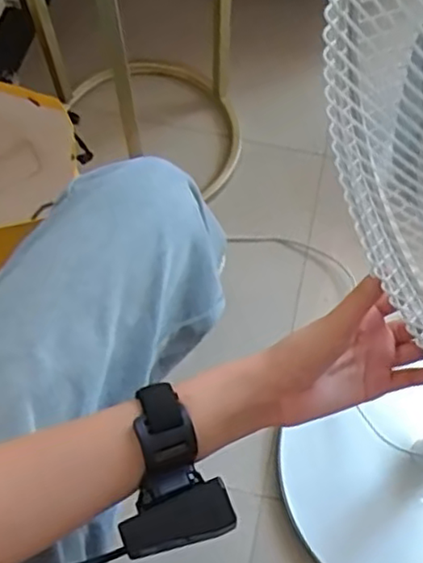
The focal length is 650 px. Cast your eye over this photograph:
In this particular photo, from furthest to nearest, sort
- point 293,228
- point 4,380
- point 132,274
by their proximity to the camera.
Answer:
point 293,228, point 132,274, point 4,380

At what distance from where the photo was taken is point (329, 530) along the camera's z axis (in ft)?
2.85

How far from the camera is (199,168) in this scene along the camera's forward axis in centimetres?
116.2

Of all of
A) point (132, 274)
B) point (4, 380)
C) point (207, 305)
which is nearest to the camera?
point (4, 380)

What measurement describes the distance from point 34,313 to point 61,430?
9.4cm

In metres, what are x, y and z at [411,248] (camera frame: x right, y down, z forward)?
(0.122, -0.020, 0.391)

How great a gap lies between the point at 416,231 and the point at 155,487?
22.4 cm

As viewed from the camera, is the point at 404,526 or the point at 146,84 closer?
the point at 404,526

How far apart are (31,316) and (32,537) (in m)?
0.15

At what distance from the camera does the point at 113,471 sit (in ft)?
1.31

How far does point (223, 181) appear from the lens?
1.09m

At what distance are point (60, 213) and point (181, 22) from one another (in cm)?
95.5

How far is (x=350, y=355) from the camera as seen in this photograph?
0.44 meters

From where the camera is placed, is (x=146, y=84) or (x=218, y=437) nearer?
(x=218, y=437)

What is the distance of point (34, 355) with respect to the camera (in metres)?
0.45

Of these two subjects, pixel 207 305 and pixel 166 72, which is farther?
pixel 166 72

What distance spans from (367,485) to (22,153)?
0.71m

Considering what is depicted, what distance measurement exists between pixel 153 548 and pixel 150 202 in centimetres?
24.3

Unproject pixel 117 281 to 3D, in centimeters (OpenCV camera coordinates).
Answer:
(-6.8, 0.0, 48.2)

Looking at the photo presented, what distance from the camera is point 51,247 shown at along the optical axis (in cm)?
49.1

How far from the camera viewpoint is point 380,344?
1.458 feet

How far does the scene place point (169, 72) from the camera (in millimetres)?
1119

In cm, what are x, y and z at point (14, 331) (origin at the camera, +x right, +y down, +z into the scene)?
(-13.5, 3.4, 45.5)
